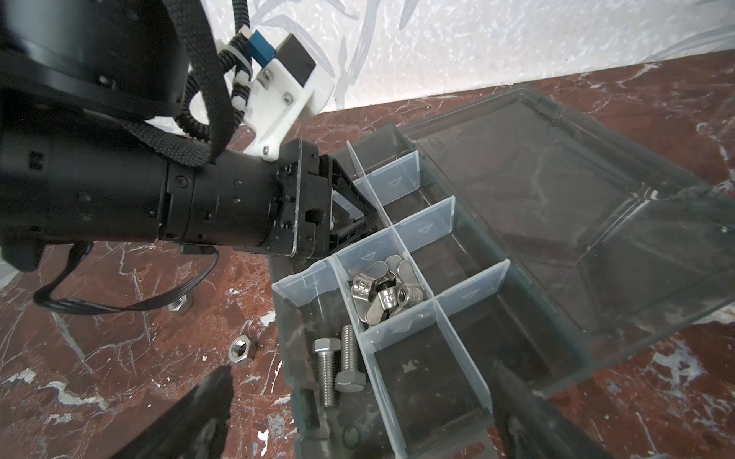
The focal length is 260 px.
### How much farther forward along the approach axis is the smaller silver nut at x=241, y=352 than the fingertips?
13.0 cm.

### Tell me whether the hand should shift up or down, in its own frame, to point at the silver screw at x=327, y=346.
Down.

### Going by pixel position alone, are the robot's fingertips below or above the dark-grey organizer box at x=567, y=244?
Below.

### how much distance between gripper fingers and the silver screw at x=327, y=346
14.2 cm.

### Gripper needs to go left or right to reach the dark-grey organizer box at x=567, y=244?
Right.

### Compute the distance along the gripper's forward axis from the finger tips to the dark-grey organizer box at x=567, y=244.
15.2 cm.

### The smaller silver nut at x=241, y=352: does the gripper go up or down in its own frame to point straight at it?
Down.

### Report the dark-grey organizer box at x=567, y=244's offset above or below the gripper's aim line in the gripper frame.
Down by 3.5 cm.

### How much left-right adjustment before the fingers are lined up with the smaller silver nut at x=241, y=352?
Left by 12.0 cm.

